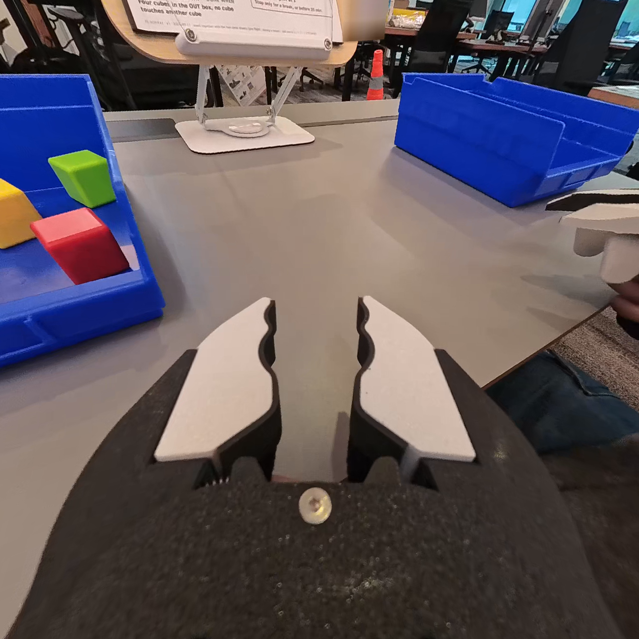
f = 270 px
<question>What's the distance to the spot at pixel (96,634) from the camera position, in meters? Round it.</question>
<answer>0.04</answer>
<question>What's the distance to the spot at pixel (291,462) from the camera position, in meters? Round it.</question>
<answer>0.15</answer>
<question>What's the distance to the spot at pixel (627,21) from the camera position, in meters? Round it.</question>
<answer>4.01</answer>
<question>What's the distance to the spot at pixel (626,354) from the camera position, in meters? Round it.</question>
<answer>1.15</answer>
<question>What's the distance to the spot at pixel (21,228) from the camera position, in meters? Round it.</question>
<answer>0.24</answer>
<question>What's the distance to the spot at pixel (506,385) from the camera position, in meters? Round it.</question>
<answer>0.33</answer>
